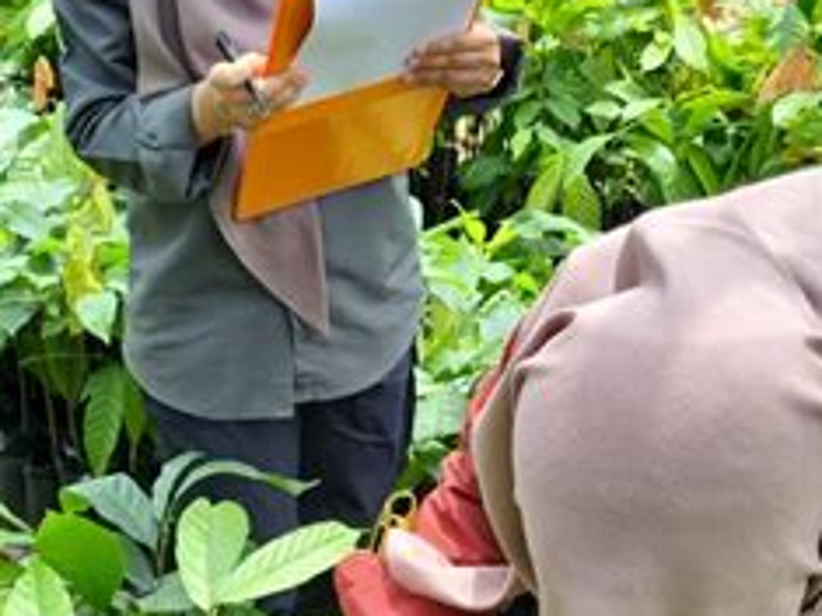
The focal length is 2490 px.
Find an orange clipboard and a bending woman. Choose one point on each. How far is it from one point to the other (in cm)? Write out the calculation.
Orange clipboard: pixel (330, 127), depth ~ 239.1 cm
Bending woman: pixel (757, 582), depth ~ 139.5 cm
Gap across the image ~ 46.6 cm
Depth gap = 239.1 - 139.5 = 99.6 cm
Straight-line distance = sqrt(gap across the image**2 + depth gap**2) = sqrt(46.6**2 + 99.6**2) = 110.0 cm
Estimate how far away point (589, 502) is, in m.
1.389
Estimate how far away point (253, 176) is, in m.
2.369
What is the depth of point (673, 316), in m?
1.398
